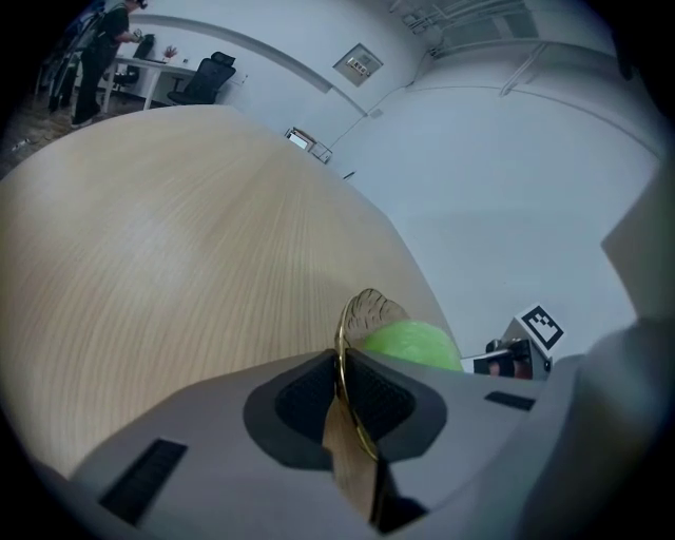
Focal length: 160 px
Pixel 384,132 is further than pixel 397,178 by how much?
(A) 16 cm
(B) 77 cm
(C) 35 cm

(C)

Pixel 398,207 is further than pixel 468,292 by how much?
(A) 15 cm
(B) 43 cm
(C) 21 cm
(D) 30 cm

(B)

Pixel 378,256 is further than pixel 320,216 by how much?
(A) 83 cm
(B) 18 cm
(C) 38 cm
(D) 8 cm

(D)

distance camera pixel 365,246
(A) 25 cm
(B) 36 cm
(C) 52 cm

(B)

